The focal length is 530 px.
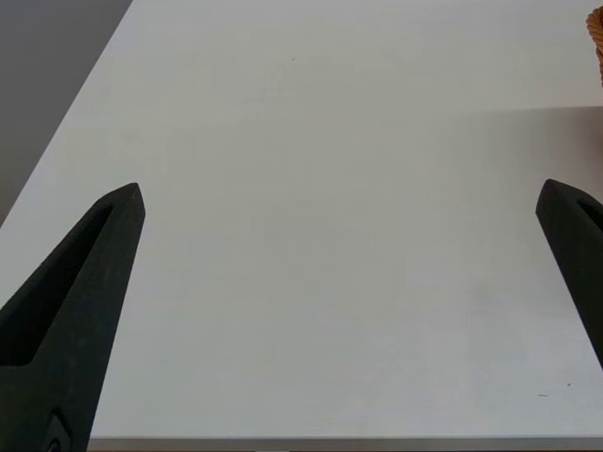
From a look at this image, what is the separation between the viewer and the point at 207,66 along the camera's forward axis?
0.534m

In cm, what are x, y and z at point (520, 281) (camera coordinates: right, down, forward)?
(14.1, 3.5, 33.6)

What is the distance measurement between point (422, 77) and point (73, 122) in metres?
0.327

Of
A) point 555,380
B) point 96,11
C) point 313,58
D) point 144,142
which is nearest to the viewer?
point 555,380

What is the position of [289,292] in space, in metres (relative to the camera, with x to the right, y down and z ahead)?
(-0.008, 0.043, 0.339)

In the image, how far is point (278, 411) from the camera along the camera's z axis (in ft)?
0.934

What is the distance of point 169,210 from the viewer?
39.5cm

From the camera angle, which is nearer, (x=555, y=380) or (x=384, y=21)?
(x=555, y=380)

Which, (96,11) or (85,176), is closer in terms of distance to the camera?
(85,176)

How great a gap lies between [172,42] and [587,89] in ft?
1.387

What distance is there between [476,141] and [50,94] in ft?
2.329

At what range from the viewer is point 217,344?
0.316 meters

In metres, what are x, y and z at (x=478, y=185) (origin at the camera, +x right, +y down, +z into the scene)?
(0.135, -0.031, 0.398)

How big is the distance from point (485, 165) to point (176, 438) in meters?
0.298

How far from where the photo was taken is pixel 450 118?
1.497ft

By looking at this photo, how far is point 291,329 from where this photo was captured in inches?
12.60

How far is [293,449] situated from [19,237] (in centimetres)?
25.1

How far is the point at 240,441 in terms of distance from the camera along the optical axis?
0.278 meters

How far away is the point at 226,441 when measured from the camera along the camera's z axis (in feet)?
0.912

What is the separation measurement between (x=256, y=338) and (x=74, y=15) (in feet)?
2.101

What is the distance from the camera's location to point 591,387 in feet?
0.928

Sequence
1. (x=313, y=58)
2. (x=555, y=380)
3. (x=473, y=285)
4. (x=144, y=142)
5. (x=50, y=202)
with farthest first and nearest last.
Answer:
(x=313, y=58)
(x=144, y=142)
(x=50, y=202)
(x=473, y=285)
(x=555, y=380)
